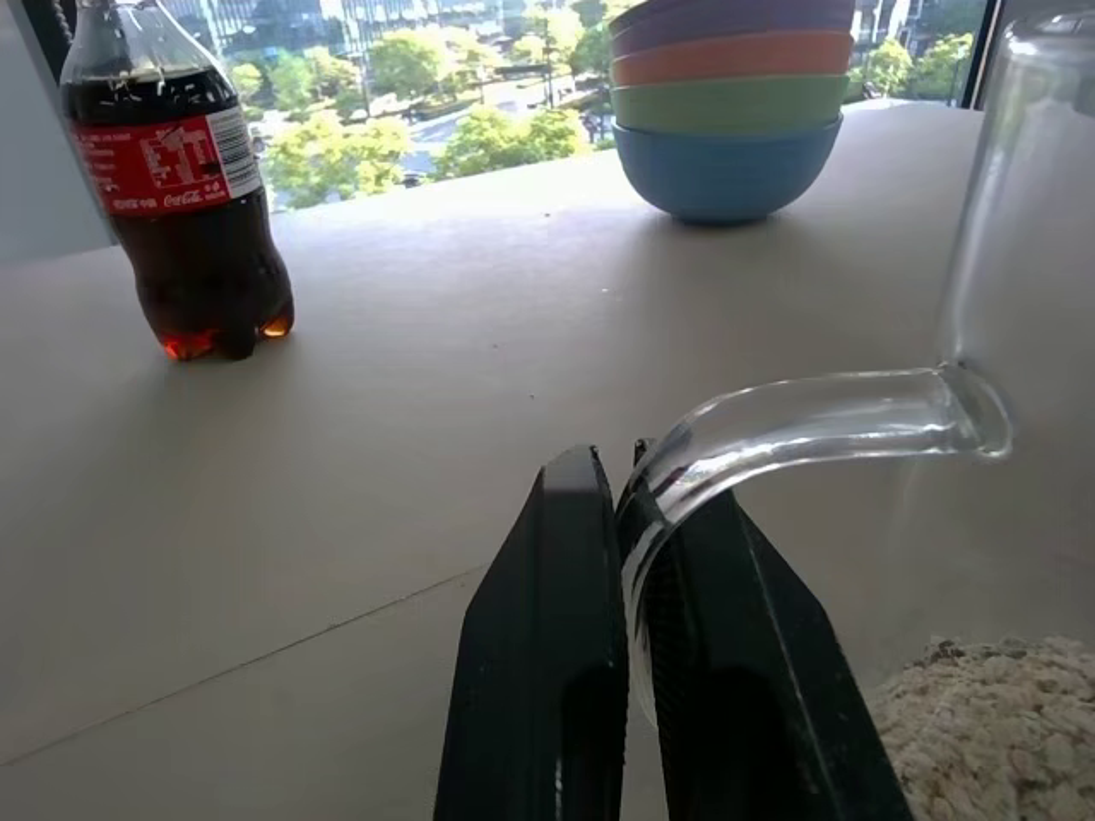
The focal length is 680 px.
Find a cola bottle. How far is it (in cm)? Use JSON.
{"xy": [149, 103], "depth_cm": 23.3}
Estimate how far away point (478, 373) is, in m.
0.263
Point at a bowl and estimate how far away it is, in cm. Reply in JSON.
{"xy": [709, 180], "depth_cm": 37.9}
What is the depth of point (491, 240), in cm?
40.3
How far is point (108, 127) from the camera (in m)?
0.232
